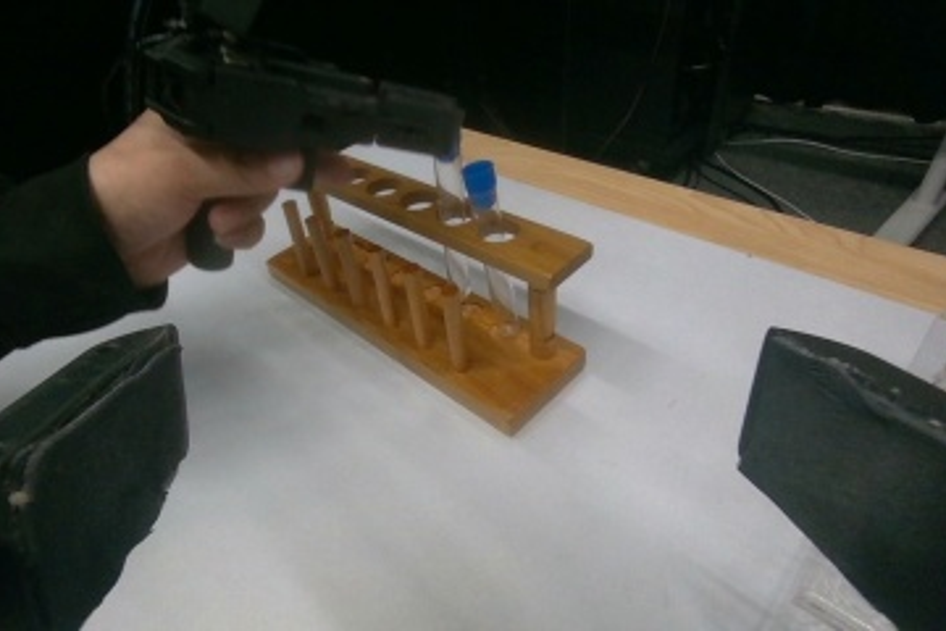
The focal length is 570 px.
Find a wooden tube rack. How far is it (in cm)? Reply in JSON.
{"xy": [500, 372], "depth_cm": 31.8}
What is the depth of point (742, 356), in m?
0.32
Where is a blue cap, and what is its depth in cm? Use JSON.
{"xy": [479, 177], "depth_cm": 27.6}
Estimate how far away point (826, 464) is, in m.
0.07
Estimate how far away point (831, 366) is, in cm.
7.3
